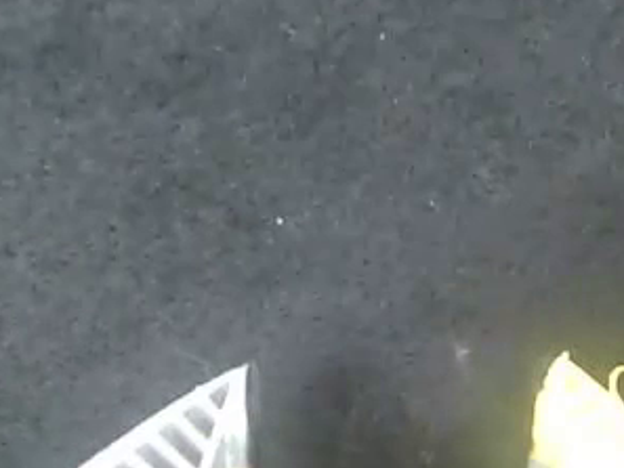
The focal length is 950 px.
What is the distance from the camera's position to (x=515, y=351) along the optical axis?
0.472 ft

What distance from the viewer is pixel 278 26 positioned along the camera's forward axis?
0.447ft

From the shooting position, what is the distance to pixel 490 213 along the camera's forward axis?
142 mm

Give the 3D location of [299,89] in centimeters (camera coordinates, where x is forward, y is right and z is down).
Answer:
(13.7, -0.2, -2.1)

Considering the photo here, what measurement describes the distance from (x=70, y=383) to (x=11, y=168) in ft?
0.103

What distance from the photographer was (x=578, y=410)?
11.7 cm

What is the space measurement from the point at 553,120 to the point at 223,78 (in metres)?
0.049

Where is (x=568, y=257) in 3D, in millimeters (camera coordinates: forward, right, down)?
(143, 39, 3)

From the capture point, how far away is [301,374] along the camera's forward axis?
143 millimetres

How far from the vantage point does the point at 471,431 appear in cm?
14.5

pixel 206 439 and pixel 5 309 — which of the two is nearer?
pixel 206 439

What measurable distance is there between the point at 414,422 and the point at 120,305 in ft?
0.155

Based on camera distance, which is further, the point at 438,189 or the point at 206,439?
the point at 438,189

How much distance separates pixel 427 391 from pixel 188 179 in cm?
4.8

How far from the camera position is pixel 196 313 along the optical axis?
14.0cm

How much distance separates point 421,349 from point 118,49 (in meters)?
0.062

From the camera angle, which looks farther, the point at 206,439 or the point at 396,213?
the point at 396,213

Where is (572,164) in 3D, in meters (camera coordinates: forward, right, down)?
(0.142, 0.039, -0.010)

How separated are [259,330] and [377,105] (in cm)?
3.7

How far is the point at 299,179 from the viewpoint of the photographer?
13.9 cm

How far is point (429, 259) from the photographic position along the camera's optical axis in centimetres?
14.2
